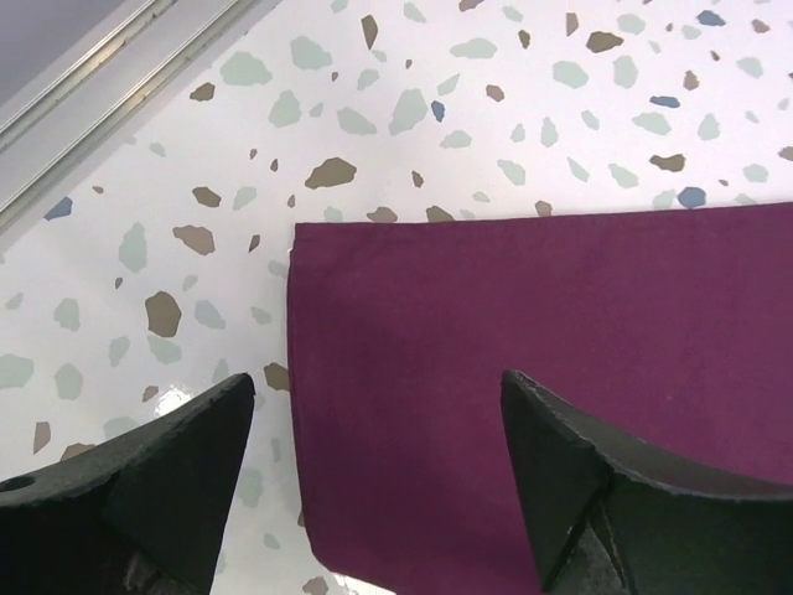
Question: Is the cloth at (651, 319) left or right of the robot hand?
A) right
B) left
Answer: A) right

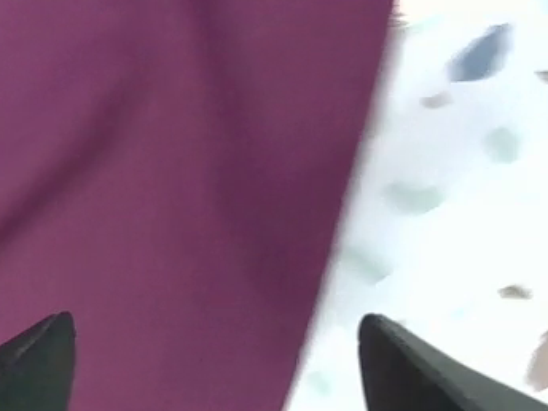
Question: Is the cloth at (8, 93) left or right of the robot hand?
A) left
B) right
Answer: A) left

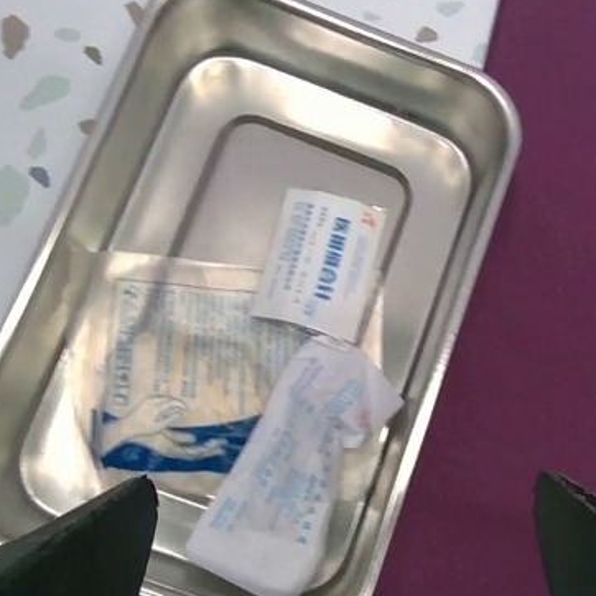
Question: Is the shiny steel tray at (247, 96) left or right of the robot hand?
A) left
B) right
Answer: A) left

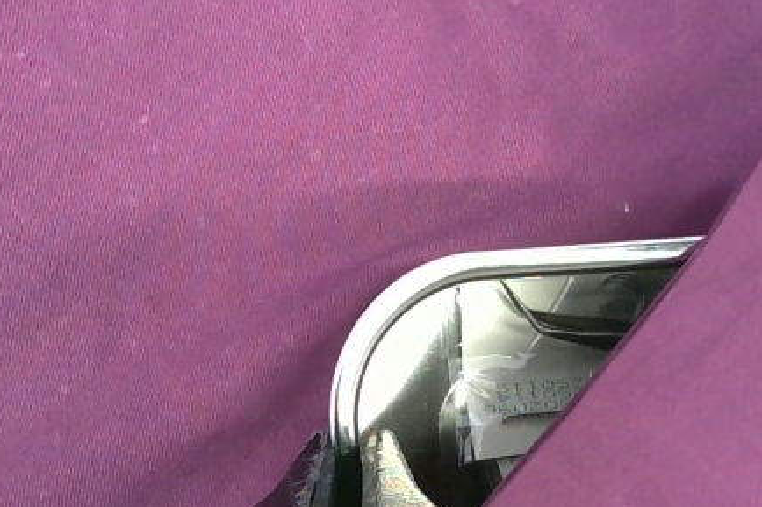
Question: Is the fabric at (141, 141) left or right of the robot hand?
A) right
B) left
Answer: B) left

